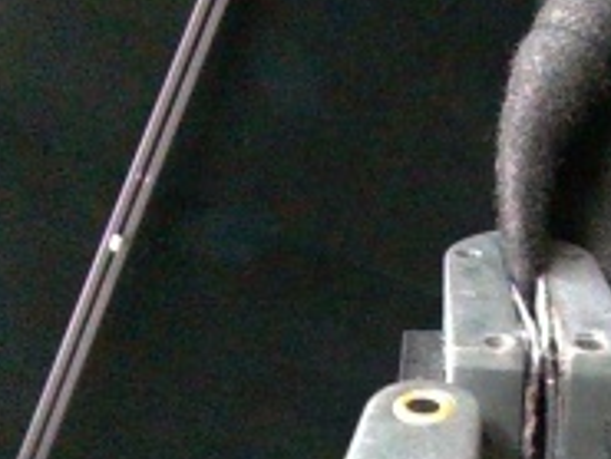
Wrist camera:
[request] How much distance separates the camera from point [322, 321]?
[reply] 127.5 centimeters.
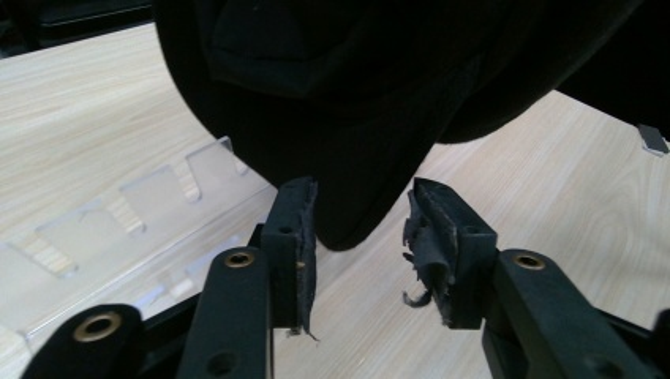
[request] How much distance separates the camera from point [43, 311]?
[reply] 18.8 centimeters.
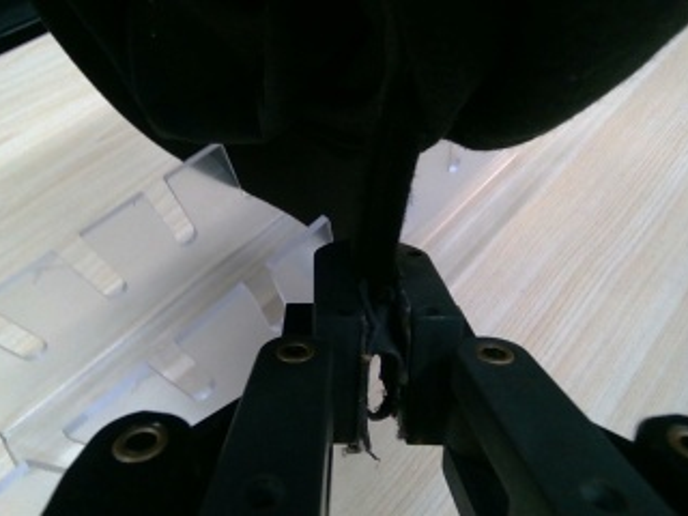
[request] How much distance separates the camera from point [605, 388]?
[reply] 19.8 centimeters.
